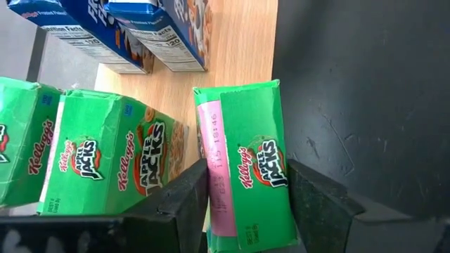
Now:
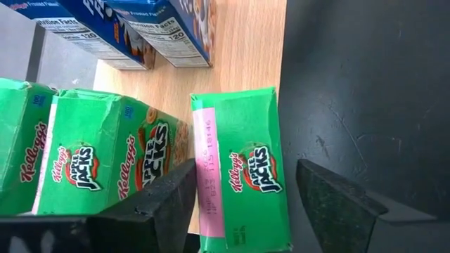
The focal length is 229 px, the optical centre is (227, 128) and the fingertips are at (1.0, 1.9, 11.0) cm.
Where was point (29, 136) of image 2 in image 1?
[37, 132]
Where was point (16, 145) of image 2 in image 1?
[26, 139]
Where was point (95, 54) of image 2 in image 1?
[97, 58]
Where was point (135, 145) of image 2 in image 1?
[134, 141]
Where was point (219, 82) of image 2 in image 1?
[214, 85]
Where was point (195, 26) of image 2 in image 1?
[191, 33]
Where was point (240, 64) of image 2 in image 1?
[233, 68]
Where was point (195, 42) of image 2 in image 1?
[191, 48]
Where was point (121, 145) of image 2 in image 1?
[121, 140]
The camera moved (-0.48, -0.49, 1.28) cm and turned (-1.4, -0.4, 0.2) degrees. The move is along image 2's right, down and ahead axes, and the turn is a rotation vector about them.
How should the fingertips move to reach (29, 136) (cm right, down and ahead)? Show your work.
Match in image 1: (37, 132)
Lens distortion: small
Corrected for the turn = (37, 132) rotated by (1.4, 0.4, -0.2) degrees = (40, 127)
Disparity in x = 40 - 29 = 11 px
Pixels from centre = 40 - 227 = -187 px
Depth = (focal length × move right - pixels from centre × move ahead) / disparity = (229 × (-0.48) - (-187) × 1.28) / 11 = (-109.92 - (-239.36)) / 11 = 129.44 / 11 = 11.8 cm
Right of the camera = (x - centre x) × depth / focal length = (29 - 227) × 11.8 / 229 = -10.2 cm
Down from the camera = (y - centre y) × depth / focal length = (136 - 128) × 11.8 / 229 = 0.4 cm
Offset = (right, down, depth) - fingertips = (-10.2, 0.4, 11.8) - (1.0, 1.9, 11.0) = (-11.2, -1.5, 0.8) cm
Is that point where the fingertips would close? no
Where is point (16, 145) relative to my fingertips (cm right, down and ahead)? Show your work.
Match in image 1: (26, 139)
Lens distortion: small
Corrected for the turn = (26, 139) rotated by (1.4, 0.4, -0.2) degrees = (29, 134)
Disparity in x = 29 - 16 = 13 px
Pixels from centre = 29 - 227 = -198 px
Depth = (focal length × move right - pixels from centre × move ahead) / disparity = (229 × (-0.48) - (-198) × 1.28) / 13 = (-109.92 - (-253.44)) / 13 = 143.52 / 13 = 11.0 cm
Right of the camera ≈ -10.3 cm
Down from the camera ≈ 0.8 cm
Offset = (right, down, depth) - fingertips = (-10.3, 0.8, 11.0) - (1.0, 1.9, 11.0) = (-11.3, -1.1, 0.0) cm
Is that point where the fingertips would close? no
